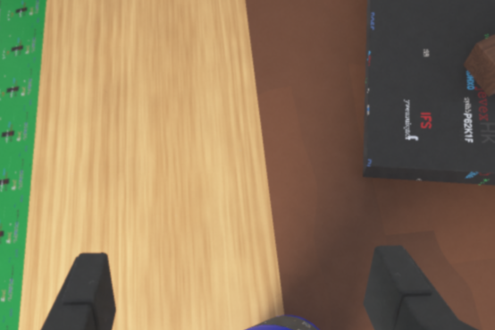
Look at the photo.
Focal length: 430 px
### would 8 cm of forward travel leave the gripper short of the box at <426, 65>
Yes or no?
yes

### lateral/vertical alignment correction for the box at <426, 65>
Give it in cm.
right 14.9 / up 0.4

